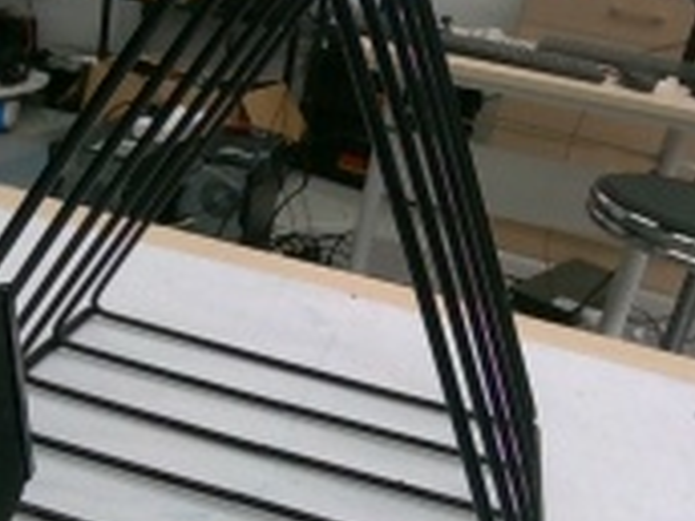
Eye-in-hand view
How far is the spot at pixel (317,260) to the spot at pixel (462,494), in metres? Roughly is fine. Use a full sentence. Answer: Taking depth into account, the spot at pixel (317,260) and the spot at pixel (462,494) are 1.9 metres apart.
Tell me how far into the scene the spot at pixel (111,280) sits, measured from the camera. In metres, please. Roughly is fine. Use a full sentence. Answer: The z-distance from the camera to the spot at pixel (111,280) is 0.4 metres.
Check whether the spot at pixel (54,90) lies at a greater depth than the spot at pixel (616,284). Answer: yes
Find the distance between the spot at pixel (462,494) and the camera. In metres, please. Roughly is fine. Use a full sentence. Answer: The spot at pixel (462,494) appears at a camera distance of 0.3 metres.
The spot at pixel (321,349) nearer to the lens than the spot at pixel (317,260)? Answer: yes
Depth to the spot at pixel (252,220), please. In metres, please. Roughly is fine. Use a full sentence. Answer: The spot at pixel (252,220) sits 1.9 metres from the camera.
